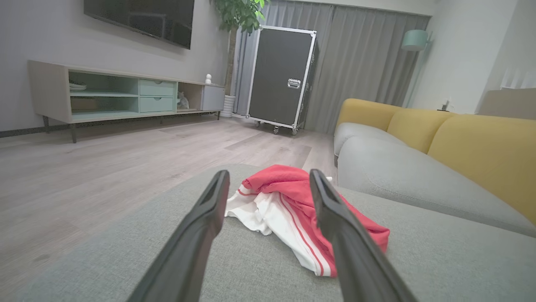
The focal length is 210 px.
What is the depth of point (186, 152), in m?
1.59
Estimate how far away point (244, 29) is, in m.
2.94
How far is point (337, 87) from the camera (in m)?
3.47
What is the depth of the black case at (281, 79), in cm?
270.7
